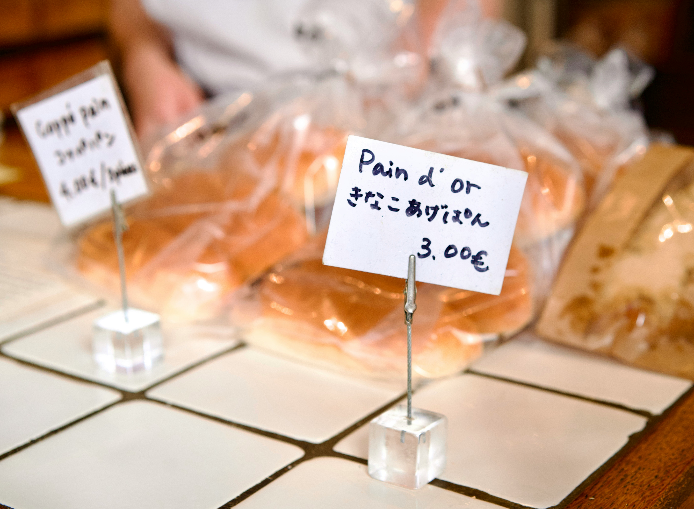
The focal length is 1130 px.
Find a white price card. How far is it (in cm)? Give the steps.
Position in the image: (424, 216)
Endpoints: (335, 200), (513, 231)
Size in pixels = √((513 - 335)² + (231 - 200)²) = 181 px
True size ≈ 8.6 cm
Distance from the camera = focal length · true size / size in pixels = 1130 · 8.6 / 181 = 53.7 cm
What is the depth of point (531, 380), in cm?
63.8
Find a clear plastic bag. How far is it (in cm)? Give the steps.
Position in the image: (443, 313)
Endpoints: (327, 363), (521, 35)
Size in pixels = √((521 - 327)² + (363 - 35)²) = 381 px
True size ≈ 22.6 cm
Distance from the camera = focal length · true size / size in pixels = 1130 · 22.6 / 381 = 67.0 cm
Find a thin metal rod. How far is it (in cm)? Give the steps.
Position in the image: (409, 323)
Endpoints: (410, 255), (410, 423)
Size in pixels = 423 - 255 = 168 px
True size ≈ 8.1 cm
Distance from the camera = focal length · true size / size in pixels = 1130 · 8.1 / 168 = 54.5 cm
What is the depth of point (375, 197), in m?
0.533
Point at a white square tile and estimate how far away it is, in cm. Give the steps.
Position in the image: (276, 396)
Endpoints: (149, 391), (397, 396)
Size in pixels = √((397 - 149)² + (396 - 391)²) = 248 px
True size ≈ 13.7 cm
Distance from the camera = focal length · true size / size in pixels = 1130 · 13.7 / 248 = 62.4 cm
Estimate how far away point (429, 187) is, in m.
0.534
